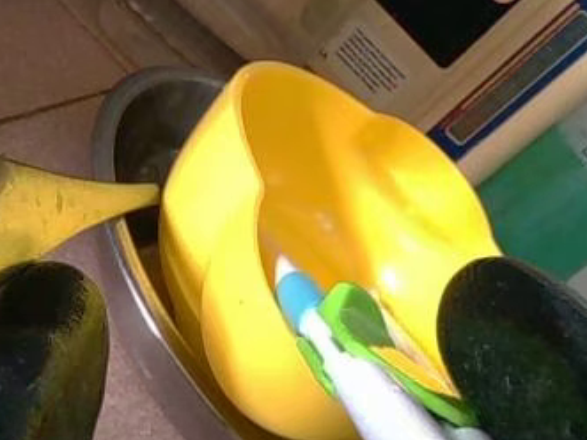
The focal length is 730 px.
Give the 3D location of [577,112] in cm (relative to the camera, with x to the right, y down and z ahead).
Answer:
(11.5, -4.3, 30.7)

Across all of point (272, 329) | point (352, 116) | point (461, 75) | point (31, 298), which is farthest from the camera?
point (461, 75)

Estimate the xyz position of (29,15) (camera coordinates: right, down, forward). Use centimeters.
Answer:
(-8.9, -6.9, 23.7)

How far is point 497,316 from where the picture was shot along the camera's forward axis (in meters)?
0.091

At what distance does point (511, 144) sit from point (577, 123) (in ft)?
0.087

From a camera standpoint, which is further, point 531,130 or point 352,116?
point 531,130

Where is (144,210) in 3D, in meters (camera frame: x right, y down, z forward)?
(-0.035, -0.002, 0.167)

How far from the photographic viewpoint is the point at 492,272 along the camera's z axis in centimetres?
9.7

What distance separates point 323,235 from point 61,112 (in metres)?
0.091

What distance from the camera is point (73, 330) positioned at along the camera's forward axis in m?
0.080

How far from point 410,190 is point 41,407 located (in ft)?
0.630

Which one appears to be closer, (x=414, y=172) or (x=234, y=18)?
(x=414, y=172)

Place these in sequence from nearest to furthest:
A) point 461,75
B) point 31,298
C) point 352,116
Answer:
point 31,298 → point 352,116 → point 461,75

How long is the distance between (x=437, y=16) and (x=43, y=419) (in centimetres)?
27.6

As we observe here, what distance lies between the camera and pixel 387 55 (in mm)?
317

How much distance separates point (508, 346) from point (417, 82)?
24.3 cm

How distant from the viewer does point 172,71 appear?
0.219 m

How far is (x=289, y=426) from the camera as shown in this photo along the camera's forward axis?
13.6 cm

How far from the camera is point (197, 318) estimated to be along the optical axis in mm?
146

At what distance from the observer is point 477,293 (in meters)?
0.097

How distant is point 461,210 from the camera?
0.241 meters

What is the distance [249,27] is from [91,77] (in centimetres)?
7.3

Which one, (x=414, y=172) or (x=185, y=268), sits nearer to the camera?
(x=185, y=268)
